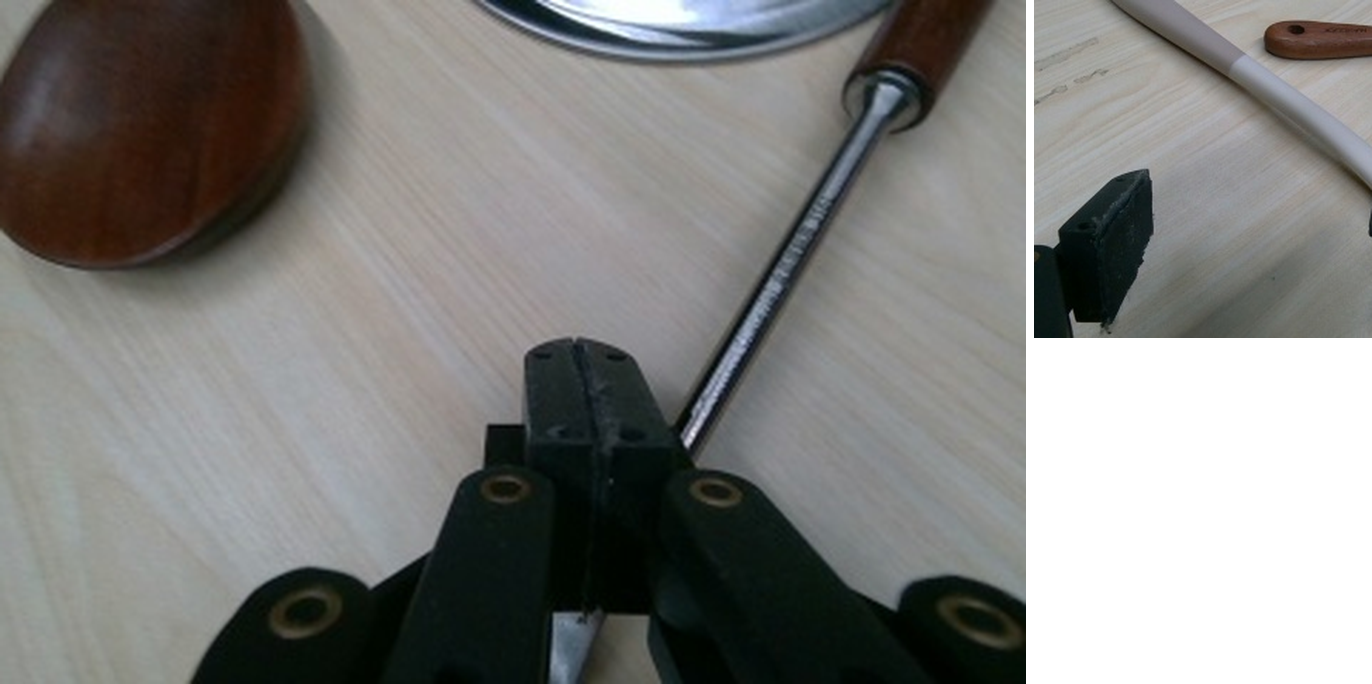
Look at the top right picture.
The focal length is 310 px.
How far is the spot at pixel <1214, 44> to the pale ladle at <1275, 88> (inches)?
1.6 in.
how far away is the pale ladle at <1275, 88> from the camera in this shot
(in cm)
14.9 cm.
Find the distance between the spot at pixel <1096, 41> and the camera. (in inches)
7.4 in.
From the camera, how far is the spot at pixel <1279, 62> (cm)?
17.6 cm.
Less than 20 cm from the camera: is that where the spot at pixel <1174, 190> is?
Yes.
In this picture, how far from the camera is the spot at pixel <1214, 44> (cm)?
16.2 cm.
